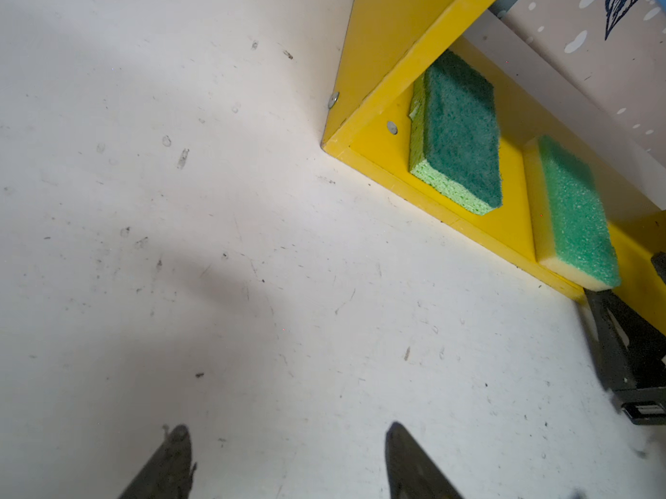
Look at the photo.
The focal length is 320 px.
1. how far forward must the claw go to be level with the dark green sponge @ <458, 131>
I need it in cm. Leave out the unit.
17.1
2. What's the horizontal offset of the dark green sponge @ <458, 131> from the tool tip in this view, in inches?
4.6 to the right
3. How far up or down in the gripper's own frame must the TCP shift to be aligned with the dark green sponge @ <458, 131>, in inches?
2.3 up
